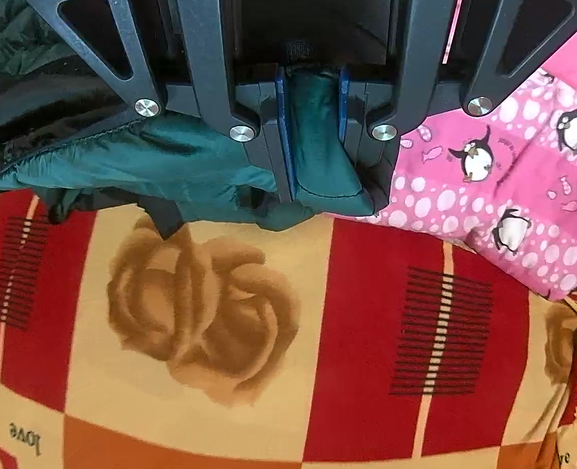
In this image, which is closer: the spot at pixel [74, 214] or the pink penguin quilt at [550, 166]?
the pink penguin quilt at [550, 166]
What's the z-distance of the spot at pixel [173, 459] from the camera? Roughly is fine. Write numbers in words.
twenty-three centimetres
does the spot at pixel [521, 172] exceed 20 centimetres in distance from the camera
yes
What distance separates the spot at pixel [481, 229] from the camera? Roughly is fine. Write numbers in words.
twenty-nine centimetres
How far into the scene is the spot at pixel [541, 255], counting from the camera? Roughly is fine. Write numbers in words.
twenty-six centimetres
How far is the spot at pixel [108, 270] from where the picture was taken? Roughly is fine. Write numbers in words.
twenty-nine centimetres
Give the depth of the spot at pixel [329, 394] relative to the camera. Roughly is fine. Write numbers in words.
twenty-seven centimetres
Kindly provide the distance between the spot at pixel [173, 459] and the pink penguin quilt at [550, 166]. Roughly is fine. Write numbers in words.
forty-seven centimetres
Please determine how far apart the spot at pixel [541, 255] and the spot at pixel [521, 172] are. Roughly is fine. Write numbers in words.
ten centimetres
